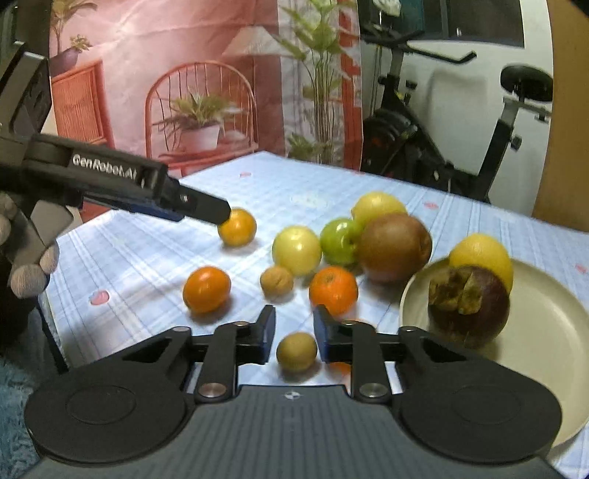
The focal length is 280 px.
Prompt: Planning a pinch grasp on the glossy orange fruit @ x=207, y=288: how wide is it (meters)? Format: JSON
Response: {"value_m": 0.041}

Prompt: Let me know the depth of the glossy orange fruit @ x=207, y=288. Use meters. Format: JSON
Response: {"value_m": 0.204}

